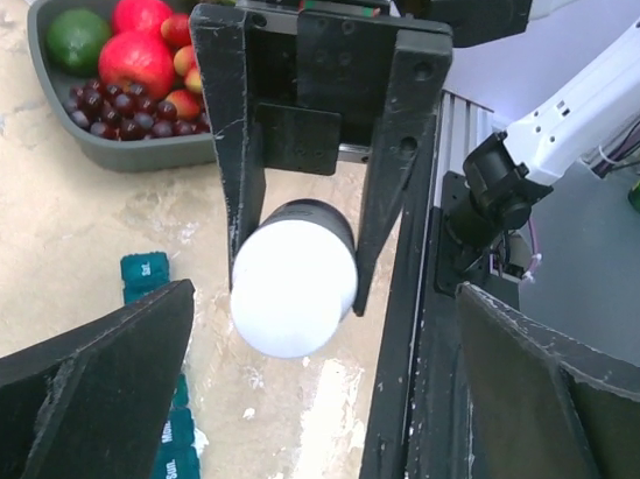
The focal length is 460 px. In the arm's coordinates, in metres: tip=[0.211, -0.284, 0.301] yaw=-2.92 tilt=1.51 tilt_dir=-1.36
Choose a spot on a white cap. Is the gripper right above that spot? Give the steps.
White cap: pixel (294, 291)
Going straight down, the gripper lands at: (318, 302)
Offset right in the picture ≈ -0.009 m
Offset up in the picture ≈ 0.002 m
Picture right, in the arm's axes = (cos(yaw), sin(yaw)) = (cos(-2.92), sin(-2.92)) = (-0.976, -0.220)
Picture up, in the arm's axes = (-sin(yaw), cos(yaw)) = (0.220, -0.976)
Move = offset right × picture right + offset up × picture up = -0.009 × (-0.976, -0.220) + 0.002 × (0.220, -0.976) = (0.009, 0.000) m
Target = tip + move = (0.211, -0.284) + (0.009, 0.000) = (0.220, -0.284) m
Length of the move = √(0.009² + 0.000²) = 0.009 m
Lined up (within 0.02 m)? 0.009 < 0.02, so yes
